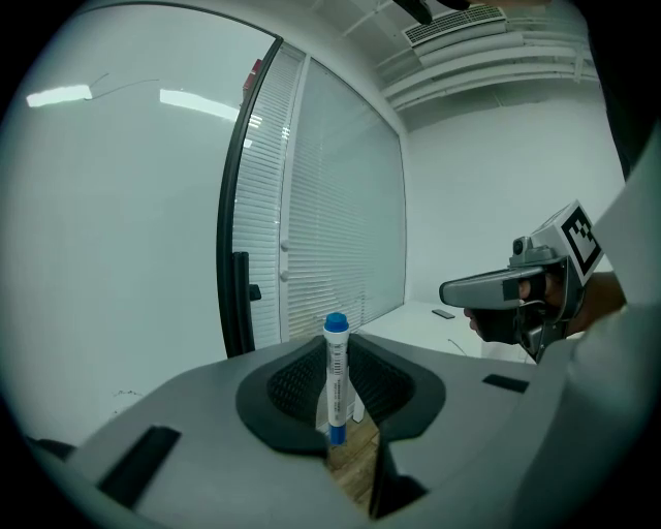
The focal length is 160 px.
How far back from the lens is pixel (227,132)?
162 mm.

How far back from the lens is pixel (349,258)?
790 mm.

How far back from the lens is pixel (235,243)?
435 mm.

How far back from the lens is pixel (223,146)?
163 mm.

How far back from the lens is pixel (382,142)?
1035 mm.

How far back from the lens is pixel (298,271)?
595 mm.

